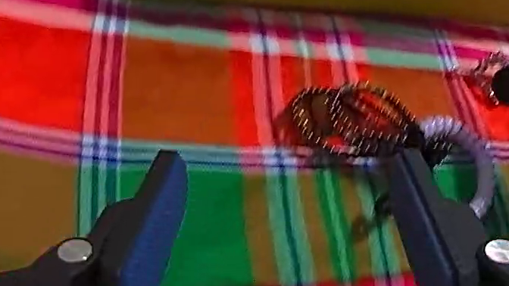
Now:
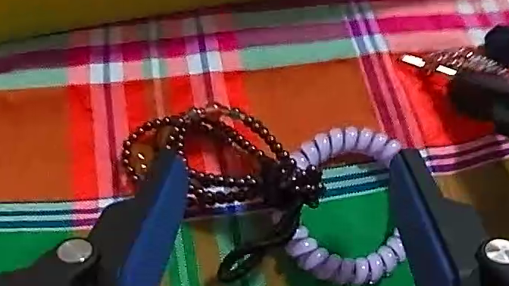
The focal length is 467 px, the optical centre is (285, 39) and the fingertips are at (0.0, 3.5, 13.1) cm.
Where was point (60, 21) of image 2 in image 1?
out of view
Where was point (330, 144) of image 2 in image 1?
[436, 127]
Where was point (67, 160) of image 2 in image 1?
[231, 114]
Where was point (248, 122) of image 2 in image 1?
[389, 101]
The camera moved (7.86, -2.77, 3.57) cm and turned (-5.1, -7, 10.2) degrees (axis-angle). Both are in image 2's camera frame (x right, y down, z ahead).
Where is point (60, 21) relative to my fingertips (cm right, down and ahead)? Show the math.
In image 1: out of view, so can't triangulate
Estimated depth ≈ 15.9 cm
Right of the camera ≈ -8.3 cm
Down from the camera ≈ -0.7 cm
Offset = (right, down, depth) - fingertips = (-8.3, -0.7, 15.9) - (0.0, 3.5, 13.1) = (-8.3, -4.2, 2.8) cm
Between the fingers? no
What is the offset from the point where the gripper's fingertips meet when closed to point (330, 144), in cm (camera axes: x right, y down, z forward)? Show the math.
In image 1: (436, 127)
Lens distortion: small
Without the rotation = (436, 127) rotated by (5.1, 7, -10.2) degrees = (510, 54)
Parallax in x = 510 - 330 = 180 px
Pixels from centre = 510 - 285 = 225 px
Depth = (focal length * move right - pixels from centre * move ahead) / parallax = (467 * 7.86 - 225 * 3.57) / 180 = (3670.62 - 803.25) / 180 = 2867.37 / 180 = 15.9 cm
Right of the camera = (x - centre x) * depth / focal length = (330 - 285) * 15.9 / 467 = 1.5 cm
Down from the camera = (y - centre y) * depth / focal length = (144 - 39) * 15.9 / 467 = 3.6 cm
Offset = (right, down, depth) - fingertips = (1.5, 3.6, 15.9) - (0.0, 3.5, 13.1) = (1.5, 0.1, 2.8) cm
Between the fingers? no
